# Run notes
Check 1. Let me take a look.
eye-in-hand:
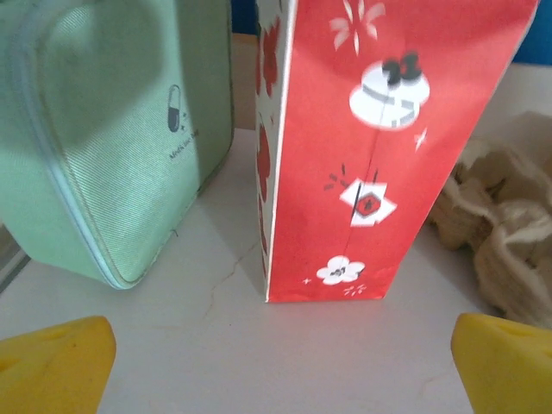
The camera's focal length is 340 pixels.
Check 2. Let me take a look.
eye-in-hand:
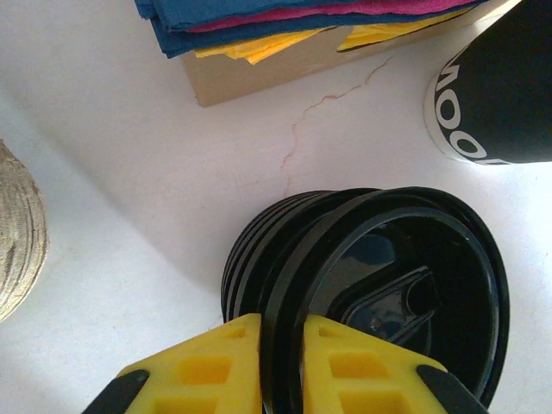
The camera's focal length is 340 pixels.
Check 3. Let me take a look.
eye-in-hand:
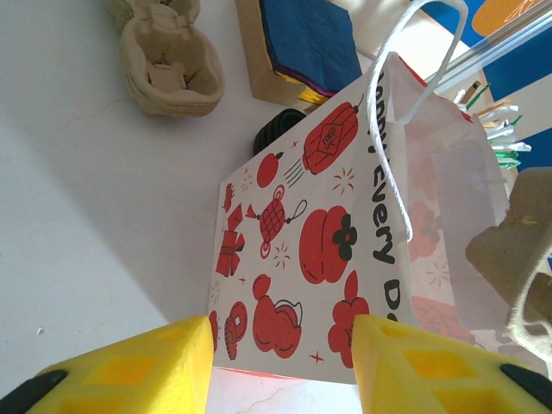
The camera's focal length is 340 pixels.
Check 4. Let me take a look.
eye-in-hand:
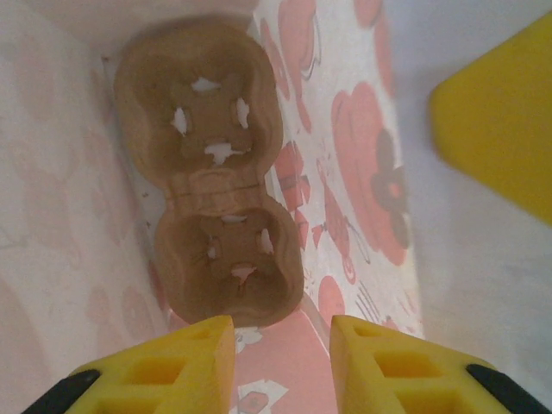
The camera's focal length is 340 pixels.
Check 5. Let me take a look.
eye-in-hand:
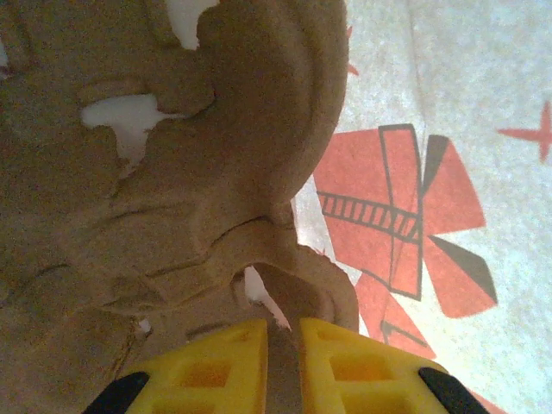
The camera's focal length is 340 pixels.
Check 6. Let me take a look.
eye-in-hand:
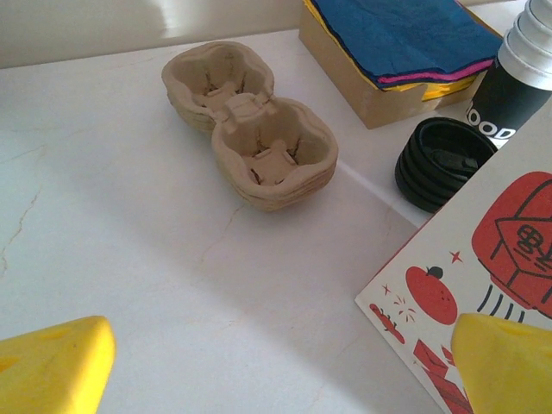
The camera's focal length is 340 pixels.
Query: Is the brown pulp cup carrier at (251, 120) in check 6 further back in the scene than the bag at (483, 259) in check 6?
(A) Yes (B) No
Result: A
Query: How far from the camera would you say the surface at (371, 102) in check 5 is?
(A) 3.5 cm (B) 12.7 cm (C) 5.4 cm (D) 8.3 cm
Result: B
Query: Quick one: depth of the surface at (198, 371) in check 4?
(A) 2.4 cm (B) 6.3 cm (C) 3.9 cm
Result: B
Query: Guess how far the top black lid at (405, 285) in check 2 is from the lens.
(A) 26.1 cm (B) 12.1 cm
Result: B
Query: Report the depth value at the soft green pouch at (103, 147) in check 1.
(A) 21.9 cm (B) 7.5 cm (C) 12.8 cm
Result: A
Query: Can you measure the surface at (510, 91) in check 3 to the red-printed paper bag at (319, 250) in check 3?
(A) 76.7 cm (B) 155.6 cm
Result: A
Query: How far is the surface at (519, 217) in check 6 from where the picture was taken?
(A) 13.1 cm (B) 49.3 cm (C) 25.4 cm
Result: A
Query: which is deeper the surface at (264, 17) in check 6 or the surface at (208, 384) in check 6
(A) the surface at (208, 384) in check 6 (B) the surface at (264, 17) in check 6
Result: B
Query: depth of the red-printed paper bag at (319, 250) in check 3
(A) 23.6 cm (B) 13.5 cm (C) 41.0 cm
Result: A
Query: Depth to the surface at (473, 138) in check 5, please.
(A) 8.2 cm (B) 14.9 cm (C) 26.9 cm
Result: B
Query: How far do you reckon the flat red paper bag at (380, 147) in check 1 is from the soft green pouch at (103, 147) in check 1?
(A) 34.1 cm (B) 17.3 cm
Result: B
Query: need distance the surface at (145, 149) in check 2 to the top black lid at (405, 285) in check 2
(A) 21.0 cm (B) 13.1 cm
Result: B
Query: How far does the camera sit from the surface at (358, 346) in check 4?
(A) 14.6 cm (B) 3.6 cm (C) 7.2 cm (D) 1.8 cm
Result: C
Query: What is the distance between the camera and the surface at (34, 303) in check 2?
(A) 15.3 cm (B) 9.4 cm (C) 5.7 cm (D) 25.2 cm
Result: A
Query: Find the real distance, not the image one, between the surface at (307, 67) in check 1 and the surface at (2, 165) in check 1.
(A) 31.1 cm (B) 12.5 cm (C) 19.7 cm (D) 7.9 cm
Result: C
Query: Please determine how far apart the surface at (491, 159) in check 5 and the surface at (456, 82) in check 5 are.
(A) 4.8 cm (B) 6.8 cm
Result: A
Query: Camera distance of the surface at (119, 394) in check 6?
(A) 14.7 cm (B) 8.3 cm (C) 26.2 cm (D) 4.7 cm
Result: C
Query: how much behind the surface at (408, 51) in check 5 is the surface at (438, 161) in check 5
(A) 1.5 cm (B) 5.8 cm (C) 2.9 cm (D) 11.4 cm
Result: C
